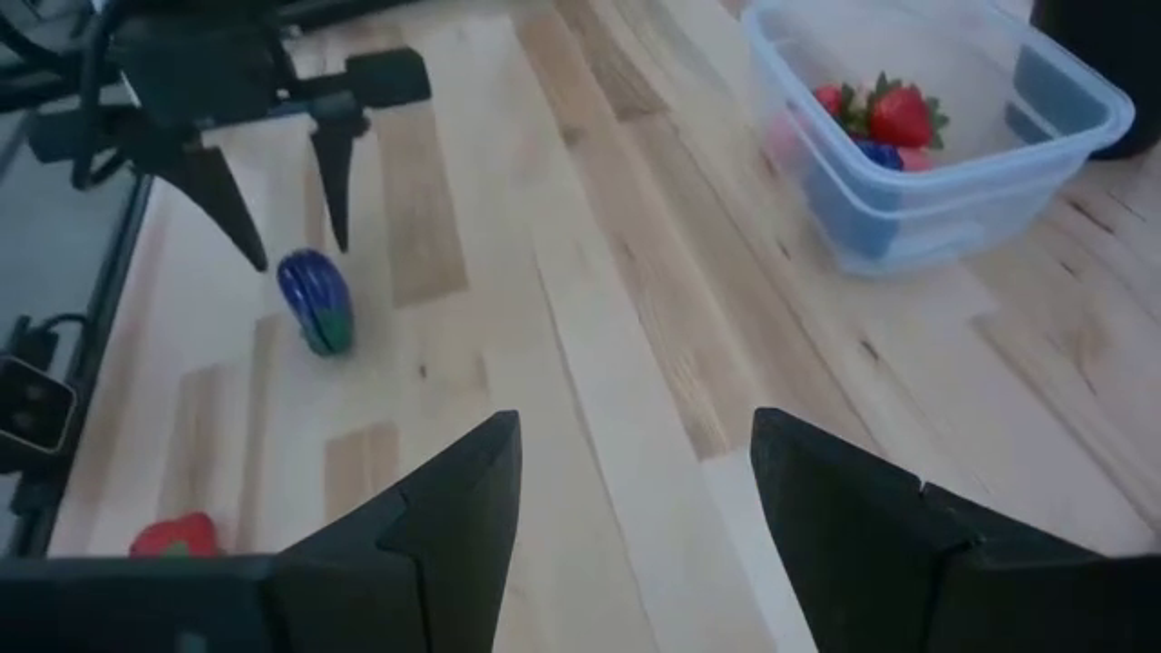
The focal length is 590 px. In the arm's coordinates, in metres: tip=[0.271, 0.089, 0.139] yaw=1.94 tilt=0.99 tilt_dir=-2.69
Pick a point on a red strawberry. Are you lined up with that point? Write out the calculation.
Red strawberry: at (184, 536)
Spot straight below the gripper: (657, 606)
Gap right in the picture ≈ -0.205 m
Gap up in the picture ≈ 0.028 m
Picture right, in the arm's axes = (cos(yaw), sin(yaw)) = (cos(1.94), sin(1.94)) = (-0.361, 0.933)
Picture up, in the arm's axes = (-sin(yaw), cos(yaw)) = (-0.933, -0.361)
Move = gap right × picture right + gap up × picture up = -0.205 × (-0.361, 0.933) + 0.028 × (-0.933, -0.361) = (0.048, -0.201) m
Target = tip + move = (0.271, 0.089) + (0.048, -0.201) = (0.319, -0.112) m
Distance to move = √(0.048² + (-0.201)²) = 0.207 m
Lined up (within 0.02 m)? 0.207 ≥ 0.02, so no
